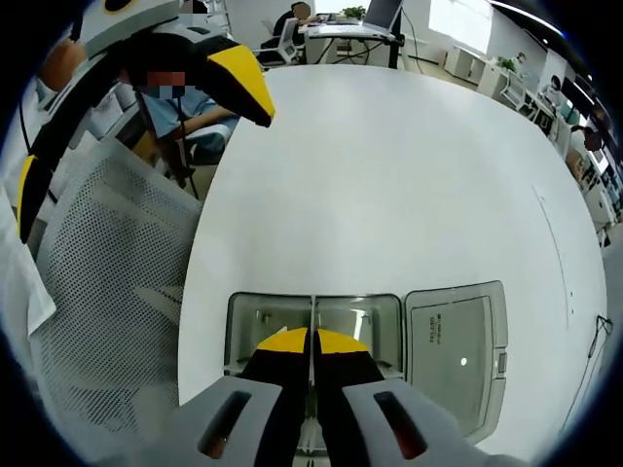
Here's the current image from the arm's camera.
Work out how far point (x=343, y=225) is from the camera's viewpoint.
(A) 119 mm
(B) 199 mm
Answer: B
Is it point (x=157, y=123) or point (x=396, y=241) that's closer to the camera?
(A) point (x=396, y=241)
(B) point (x=157, y=123)
Answer: A
How far away does point (x=369, y=278) sit from the point where this was shot?
(A) 174 mm
(B) 295 mm
Answer: A
What's the distance to point (x=207, y=286) from the camera position?
(A) 179 mm
(B) 114 mm
Answer: A
So how far is point (x=207, y=286) from point (x=468, y=256)?
(A) 497 mm
(B) 80 mm
(C) 271 mm
(D) 147 mm
Answer: C
Quick one: depth of point (x=468, y=256)?
(A) 65 mm
(B) 173 mm
(C) 284 mm
(D) 106 mm
Answer: B
